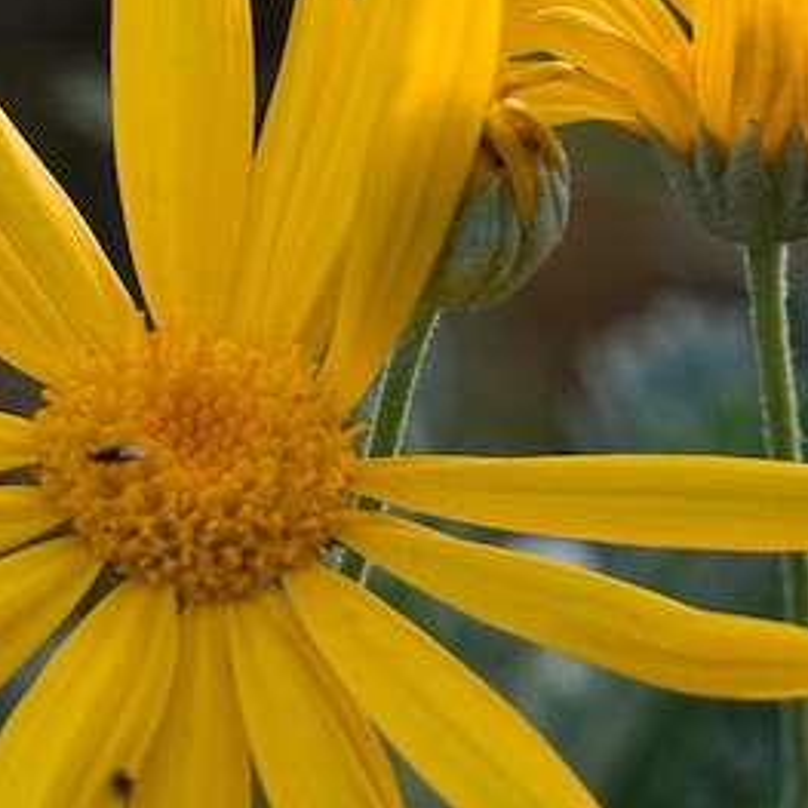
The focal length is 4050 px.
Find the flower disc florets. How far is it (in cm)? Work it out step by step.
Position in the image: (195, 462)
Endpoints: (38, 419), (345, 502)
Size in pixels = √((345 - 38)² + (502 - 419)²) = 318 px
Actual size ≈ 1.4 cm
Distance from the camera = focal length · actual size / size in pixels = 4050 · 1.4 / 318 = 17.8 cm
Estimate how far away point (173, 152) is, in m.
0.186
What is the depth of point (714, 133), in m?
0.177
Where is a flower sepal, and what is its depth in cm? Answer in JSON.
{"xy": [769, 179], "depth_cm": 17.6}
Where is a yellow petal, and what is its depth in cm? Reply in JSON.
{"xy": [658, 496], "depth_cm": 17.0}
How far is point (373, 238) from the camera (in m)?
0.176
